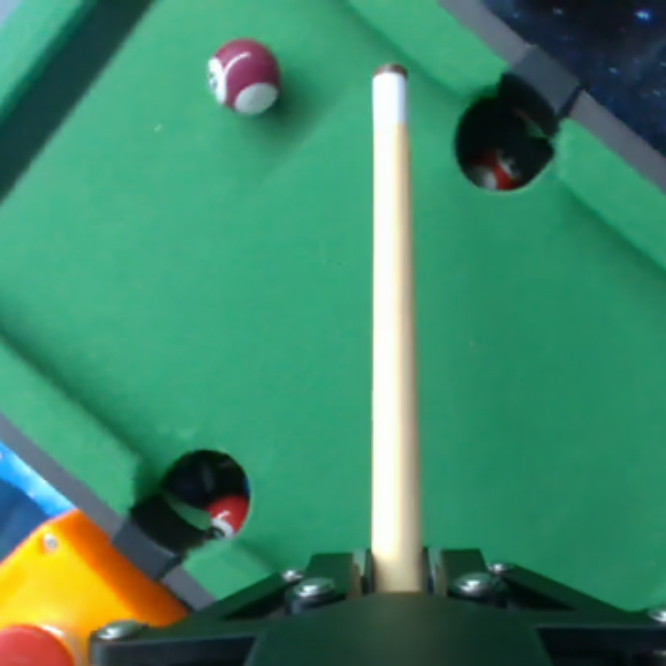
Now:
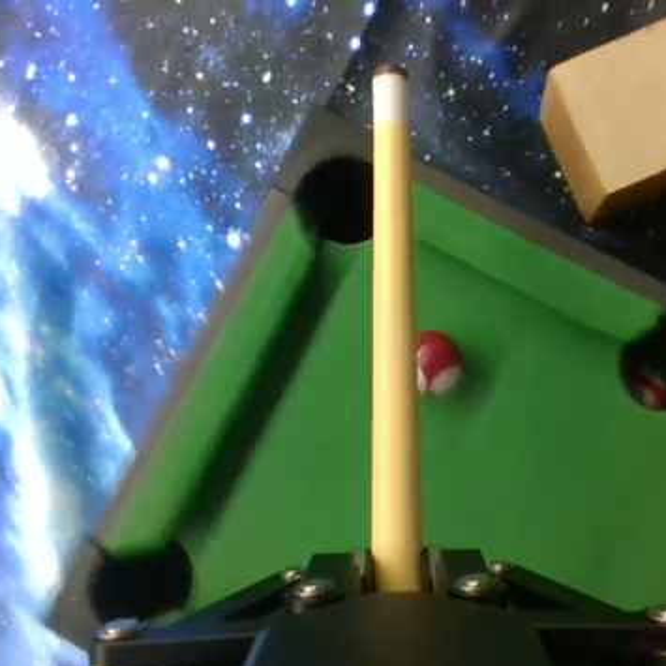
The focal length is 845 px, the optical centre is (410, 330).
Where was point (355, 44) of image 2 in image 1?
out of view
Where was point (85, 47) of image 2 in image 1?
out of view
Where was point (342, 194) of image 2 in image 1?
out of view
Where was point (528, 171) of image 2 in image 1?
out of view
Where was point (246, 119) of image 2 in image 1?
out of view
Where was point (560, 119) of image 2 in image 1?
out of view
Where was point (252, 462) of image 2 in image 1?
[43, 154]
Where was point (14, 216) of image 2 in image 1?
out of view
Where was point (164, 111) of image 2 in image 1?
out of view
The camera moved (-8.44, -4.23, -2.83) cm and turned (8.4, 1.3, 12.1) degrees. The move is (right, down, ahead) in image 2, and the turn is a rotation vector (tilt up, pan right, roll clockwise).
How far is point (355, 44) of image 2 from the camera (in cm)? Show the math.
Match in image 1: out of view, so can't triangulate
Depth ≈ 41.0 cm
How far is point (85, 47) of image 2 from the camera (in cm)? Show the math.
Match in image 1: out of view, so can't triangulate
Depth ≈ 42.0 cm
